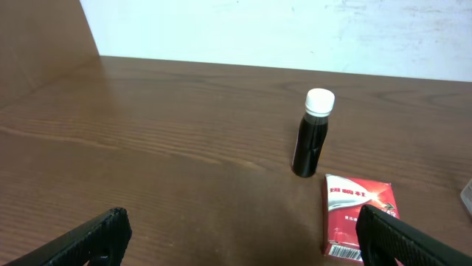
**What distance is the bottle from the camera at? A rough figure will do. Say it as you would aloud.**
twenty-five centimetres

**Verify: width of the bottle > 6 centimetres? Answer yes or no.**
no

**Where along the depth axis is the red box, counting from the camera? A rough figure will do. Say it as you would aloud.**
twenty-six centimetres

